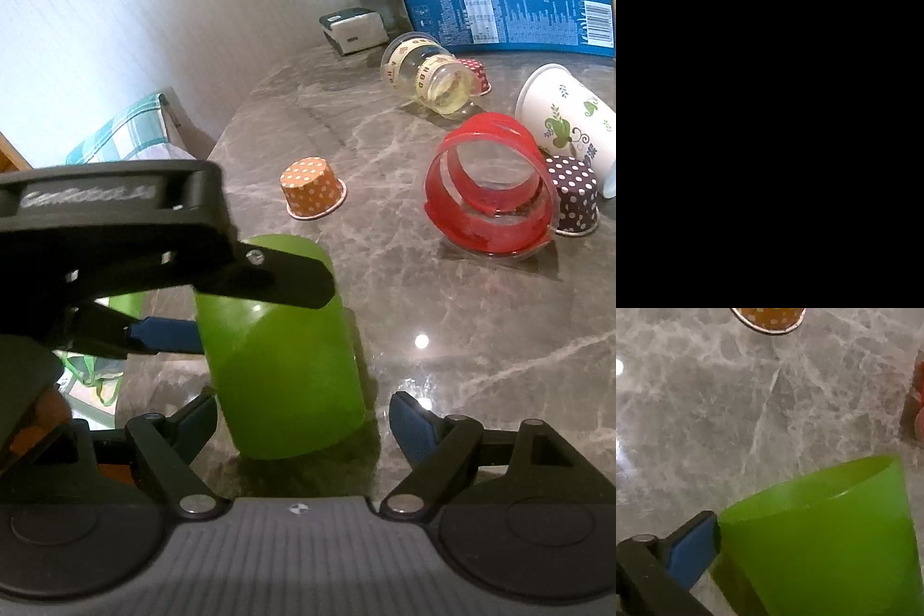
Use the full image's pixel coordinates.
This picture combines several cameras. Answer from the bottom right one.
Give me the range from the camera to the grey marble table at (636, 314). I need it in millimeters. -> 181 mm.
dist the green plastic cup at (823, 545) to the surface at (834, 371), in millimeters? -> 135 mm.
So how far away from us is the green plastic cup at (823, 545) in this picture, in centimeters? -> 11.6 cm.
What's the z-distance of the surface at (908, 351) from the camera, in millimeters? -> 257 mm.
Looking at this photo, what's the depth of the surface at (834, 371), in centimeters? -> 22.4 cm.
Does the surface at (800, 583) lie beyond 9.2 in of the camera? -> No.
